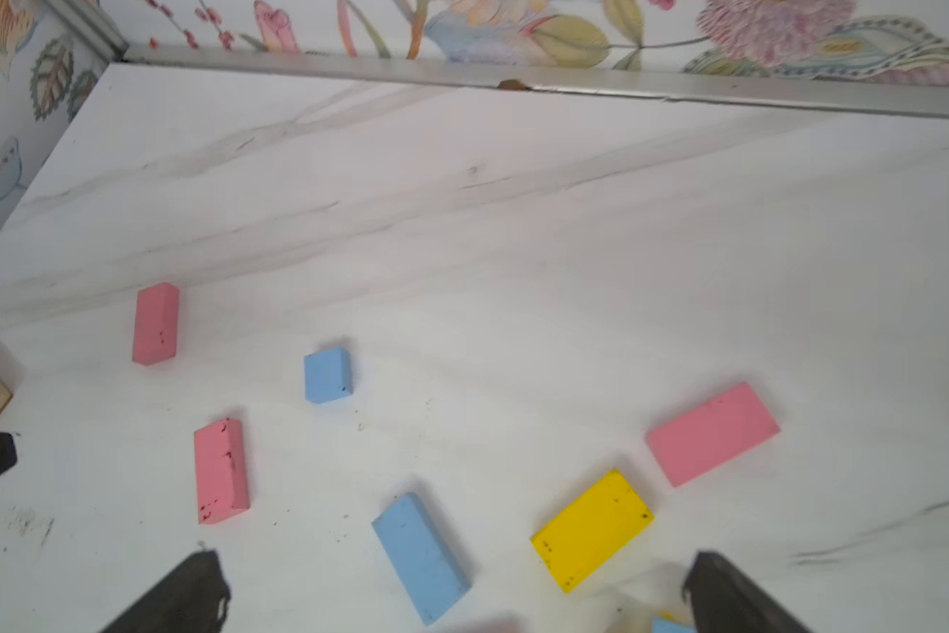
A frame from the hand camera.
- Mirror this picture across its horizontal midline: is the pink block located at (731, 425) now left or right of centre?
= right
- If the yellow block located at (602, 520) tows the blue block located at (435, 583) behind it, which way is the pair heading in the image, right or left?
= right
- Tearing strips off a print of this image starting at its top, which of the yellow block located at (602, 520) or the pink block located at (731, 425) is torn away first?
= the pink block
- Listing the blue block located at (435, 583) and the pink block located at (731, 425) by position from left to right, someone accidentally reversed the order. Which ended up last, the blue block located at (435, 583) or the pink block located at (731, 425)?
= the blue block
